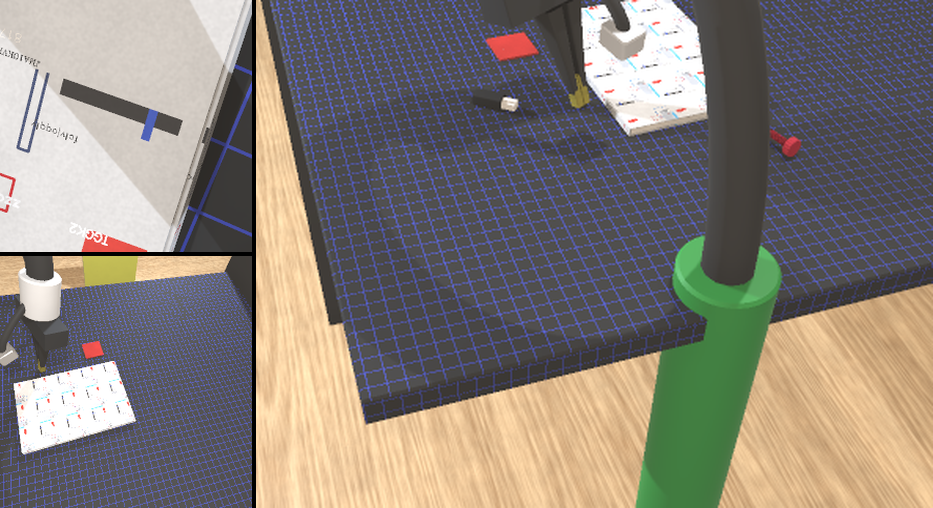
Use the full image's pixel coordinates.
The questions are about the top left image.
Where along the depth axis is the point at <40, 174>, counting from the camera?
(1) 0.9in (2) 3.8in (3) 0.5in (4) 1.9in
(2) 3.8in

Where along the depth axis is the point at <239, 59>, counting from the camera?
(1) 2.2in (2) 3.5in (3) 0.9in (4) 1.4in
(2) 3.5in

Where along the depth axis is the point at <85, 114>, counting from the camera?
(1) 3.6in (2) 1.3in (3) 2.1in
(1) 3.6in

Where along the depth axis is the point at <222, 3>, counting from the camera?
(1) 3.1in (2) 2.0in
(1) 3.1in

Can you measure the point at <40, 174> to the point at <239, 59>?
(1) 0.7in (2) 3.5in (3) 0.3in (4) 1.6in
(4) 1.6in

